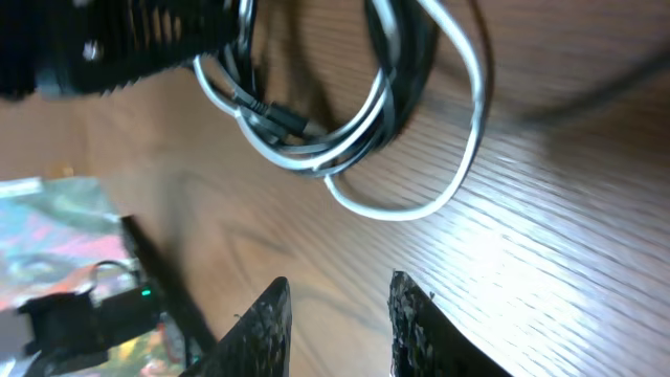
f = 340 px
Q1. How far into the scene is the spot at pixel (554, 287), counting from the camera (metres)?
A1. ~0.120 m

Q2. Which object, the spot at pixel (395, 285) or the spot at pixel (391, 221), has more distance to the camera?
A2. the spot at pixel (391, 221)

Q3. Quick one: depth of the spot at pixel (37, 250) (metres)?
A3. ~0.856 m

